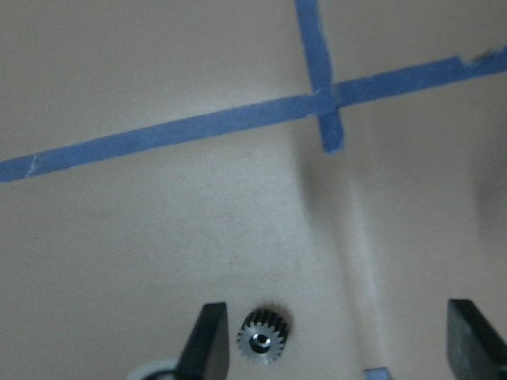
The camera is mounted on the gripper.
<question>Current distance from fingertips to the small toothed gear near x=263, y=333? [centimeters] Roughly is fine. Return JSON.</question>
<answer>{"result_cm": 6}</answer>
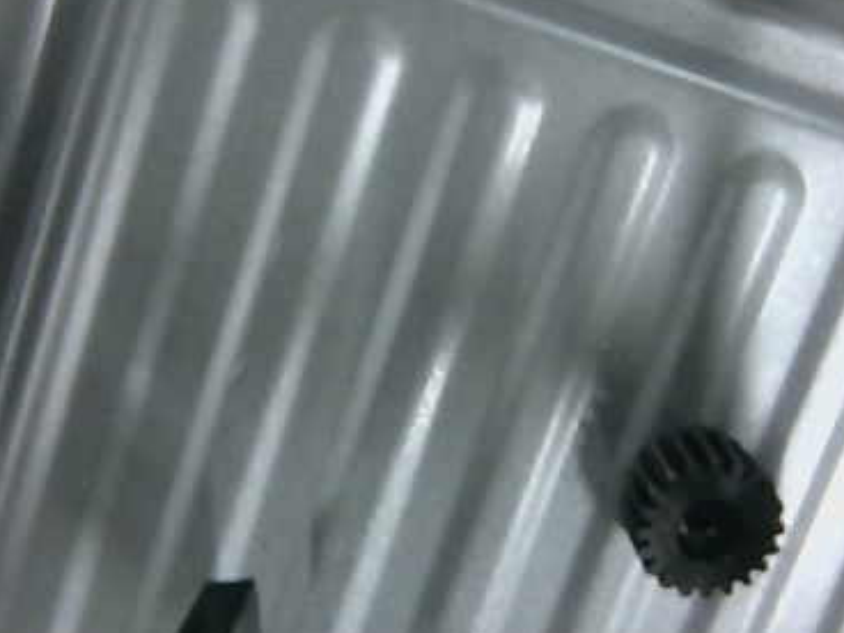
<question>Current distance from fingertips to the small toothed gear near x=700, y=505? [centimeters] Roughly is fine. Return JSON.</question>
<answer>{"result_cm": 3}</answer>
